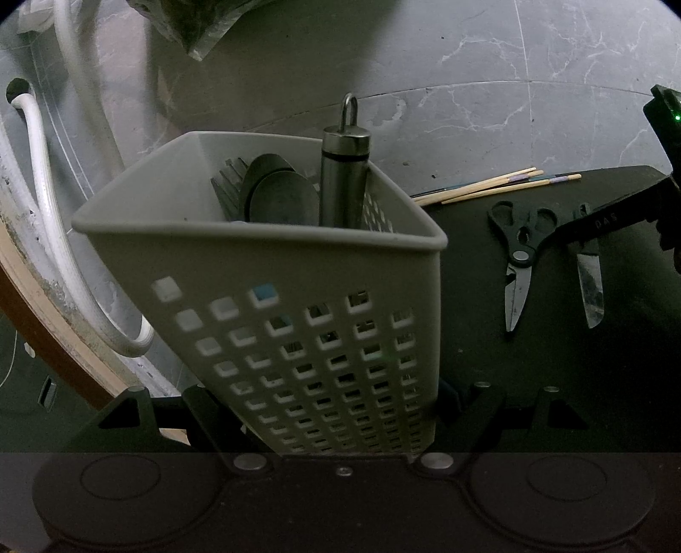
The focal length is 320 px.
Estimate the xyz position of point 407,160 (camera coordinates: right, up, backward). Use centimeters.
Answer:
(7.4, 15.3, -34.4)

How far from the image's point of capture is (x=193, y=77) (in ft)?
0.828

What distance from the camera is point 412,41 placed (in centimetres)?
25.5

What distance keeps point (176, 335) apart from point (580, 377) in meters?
0.213

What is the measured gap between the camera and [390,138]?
0.324 meters

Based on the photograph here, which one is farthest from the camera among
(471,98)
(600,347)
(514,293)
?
(471,98)

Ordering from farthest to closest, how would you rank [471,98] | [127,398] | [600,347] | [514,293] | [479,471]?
1. [471,98]
2. [514,293]
3. [600,347]
4. [127,398]
5. [479,471]

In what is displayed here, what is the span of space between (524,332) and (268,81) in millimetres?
324

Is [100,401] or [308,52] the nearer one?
[308,52]

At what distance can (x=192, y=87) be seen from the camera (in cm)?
26.0

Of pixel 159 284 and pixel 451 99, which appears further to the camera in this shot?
pixel 451 99

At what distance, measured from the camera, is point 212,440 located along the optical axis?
0.071m

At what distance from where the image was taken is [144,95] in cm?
25.3

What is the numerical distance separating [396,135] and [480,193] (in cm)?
11.9

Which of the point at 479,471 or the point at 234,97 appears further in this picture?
the point at 234,97

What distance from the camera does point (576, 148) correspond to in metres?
0.335

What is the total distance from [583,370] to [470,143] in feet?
0.948

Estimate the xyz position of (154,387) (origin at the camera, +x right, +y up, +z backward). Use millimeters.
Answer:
(-292, -146, -418)

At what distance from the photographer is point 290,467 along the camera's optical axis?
58 mm

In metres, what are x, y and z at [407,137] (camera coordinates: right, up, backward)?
(0.073, 0.175, -0.325)

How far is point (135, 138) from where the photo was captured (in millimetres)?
282

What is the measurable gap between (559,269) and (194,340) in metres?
0.270

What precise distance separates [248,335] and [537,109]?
431 millimetres
